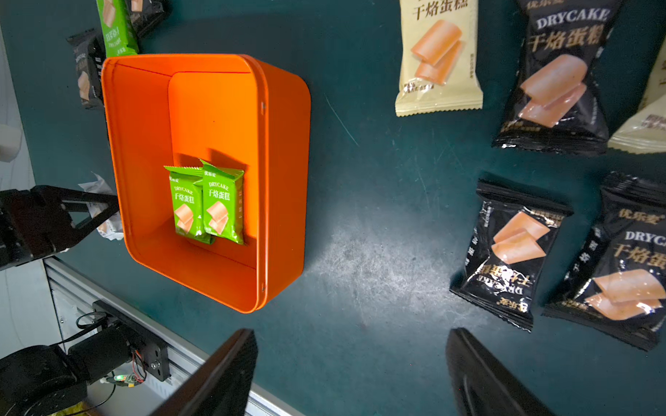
farther one between the point at (487, 372) and the point at (137, 302)	the point at (137, 302)
deeper of the point at (613, 285) and the point at (135, 269)	the point at (135, 269)
the point at (135, 269) → the point at (613, 285) length	55 centimetres
farther target (the point at (239, 232), the point at (589, 157))	the point at (239, 232)
the point at (587, 233) depth estimate	15 centimetres
the point at (589, 157)–the point at (587, 233) distance	4 centimetres
